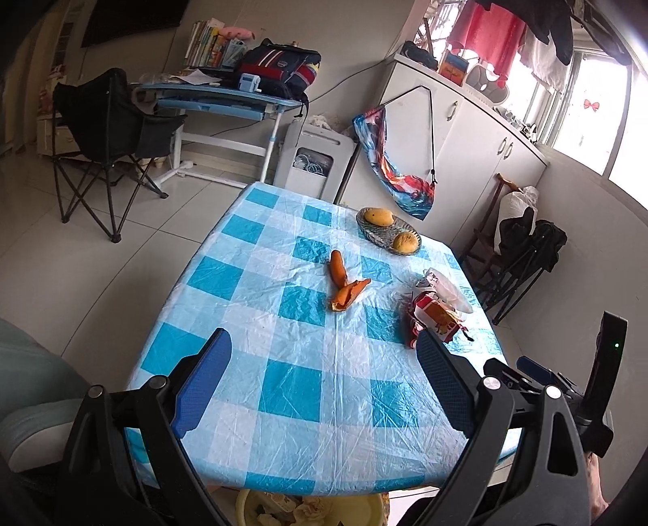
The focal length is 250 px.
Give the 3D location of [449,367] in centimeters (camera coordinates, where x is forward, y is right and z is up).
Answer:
(7.7, 4.7, -3.9)

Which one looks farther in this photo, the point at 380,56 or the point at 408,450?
the point at 380,56

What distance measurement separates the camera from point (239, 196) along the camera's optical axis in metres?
0.430

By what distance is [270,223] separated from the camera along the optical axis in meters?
0.396

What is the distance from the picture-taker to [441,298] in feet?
1.074

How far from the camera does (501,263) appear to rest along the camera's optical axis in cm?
107.8

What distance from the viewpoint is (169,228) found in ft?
3.006

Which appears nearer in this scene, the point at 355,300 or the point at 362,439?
the point at 362,439

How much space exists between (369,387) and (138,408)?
22.2 cm

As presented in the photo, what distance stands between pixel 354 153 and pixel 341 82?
45.5 centimetres

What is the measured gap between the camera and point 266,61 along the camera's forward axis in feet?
2.501

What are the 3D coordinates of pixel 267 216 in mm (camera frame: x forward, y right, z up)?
(410, -93, 79)

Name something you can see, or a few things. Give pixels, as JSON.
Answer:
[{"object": "yellow basin", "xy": [312, 510]}]

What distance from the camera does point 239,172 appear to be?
145.4 cm

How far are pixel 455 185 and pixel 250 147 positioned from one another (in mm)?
1167

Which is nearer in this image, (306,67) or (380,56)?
(306,67)

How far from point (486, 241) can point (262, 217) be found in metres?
1.352

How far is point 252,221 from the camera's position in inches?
15.16
